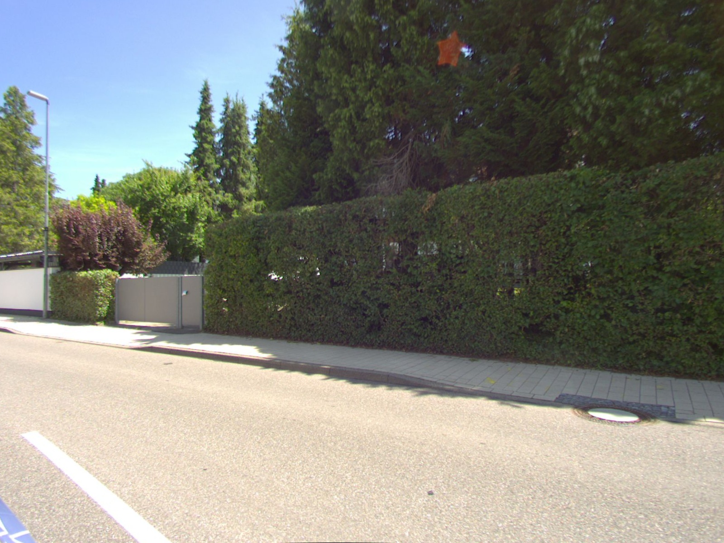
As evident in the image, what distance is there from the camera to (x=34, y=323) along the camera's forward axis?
15.6 m

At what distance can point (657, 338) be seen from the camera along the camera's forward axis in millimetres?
6235

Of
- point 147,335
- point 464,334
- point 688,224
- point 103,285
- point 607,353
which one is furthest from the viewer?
point 103,285

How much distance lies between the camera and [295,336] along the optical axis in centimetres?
956

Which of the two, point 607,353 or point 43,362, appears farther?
point 43,362

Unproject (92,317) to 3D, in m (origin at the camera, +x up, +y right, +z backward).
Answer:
(-1.48, -8.86, -14.44)

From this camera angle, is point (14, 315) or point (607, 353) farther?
point (14, 315)

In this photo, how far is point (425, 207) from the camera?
7.78 metres

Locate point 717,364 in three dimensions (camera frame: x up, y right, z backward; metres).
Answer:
(-1.13, 4.45, -5.88)

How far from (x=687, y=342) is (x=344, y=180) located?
6.79 meters

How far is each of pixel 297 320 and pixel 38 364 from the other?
16.1ft

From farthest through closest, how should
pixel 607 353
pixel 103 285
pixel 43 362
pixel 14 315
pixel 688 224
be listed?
pixel 14 315 > pixel 103 285 > pixel 43 362 > pixel 607 353 > pixel 688 224

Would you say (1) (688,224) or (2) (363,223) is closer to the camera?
(1) (688,224)

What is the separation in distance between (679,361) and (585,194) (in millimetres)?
2441

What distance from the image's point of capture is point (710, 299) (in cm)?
580

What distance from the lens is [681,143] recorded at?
6.27 m

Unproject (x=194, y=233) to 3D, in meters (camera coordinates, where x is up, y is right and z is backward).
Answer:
(1.75, -7.92, -20.97)

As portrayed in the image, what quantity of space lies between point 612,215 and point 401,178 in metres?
4.18

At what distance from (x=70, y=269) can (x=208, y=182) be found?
9013 mm

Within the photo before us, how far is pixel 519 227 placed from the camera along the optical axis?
699 cm

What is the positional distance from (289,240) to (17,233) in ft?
70.4

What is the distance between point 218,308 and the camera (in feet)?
36.1

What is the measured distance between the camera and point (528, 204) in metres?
6.88
